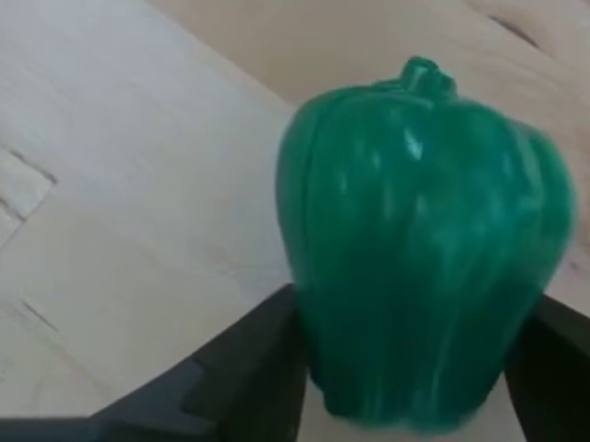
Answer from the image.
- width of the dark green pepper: 4 centimetres.
